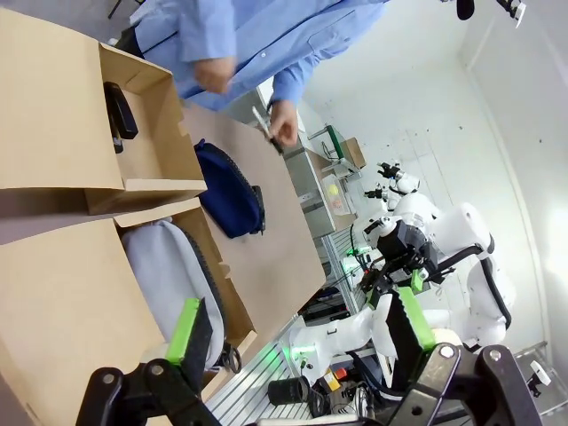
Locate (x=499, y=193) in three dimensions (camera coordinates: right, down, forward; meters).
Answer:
(2.242, -0.248, 2.835)

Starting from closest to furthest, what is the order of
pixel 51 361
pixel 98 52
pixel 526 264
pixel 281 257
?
pixel 51 361 < pixel 98 52 < pixel 281 257 < pixel 526 264

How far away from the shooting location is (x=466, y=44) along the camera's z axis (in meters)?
2.743

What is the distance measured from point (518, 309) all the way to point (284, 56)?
3.505 m

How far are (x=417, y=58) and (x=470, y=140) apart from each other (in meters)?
1.025

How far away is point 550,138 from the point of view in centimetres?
204.8

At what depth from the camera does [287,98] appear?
825 millimetres

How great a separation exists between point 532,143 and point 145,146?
319.8 centimetres

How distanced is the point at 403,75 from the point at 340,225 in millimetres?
2146

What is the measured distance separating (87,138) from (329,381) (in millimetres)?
1078

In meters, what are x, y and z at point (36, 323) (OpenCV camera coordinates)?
(-0.187, 0.080, 0.182)

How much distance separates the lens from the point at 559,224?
7.256 feet

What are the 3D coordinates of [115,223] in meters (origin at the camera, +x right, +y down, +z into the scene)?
(-0.190, 0.006, 0.331)

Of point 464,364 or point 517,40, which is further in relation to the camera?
point 517,40

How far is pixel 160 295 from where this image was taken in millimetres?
384

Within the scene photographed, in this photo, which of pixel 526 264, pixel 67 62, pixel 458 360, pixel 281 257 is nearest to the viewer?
pixel 458 360

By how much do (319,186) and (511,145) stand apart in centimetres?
231.5

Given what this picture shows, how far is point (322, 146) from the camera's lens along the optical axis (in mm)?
2337

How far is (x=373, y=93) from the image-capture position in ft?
10.589

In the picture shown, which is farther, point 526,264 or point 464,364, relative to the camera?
point 526,264

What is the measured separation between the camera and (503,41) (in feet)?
7.005

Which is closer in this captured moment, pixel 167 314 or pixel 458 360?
pixel 458 360

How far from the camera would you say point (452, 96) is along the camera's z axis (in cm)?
298.7
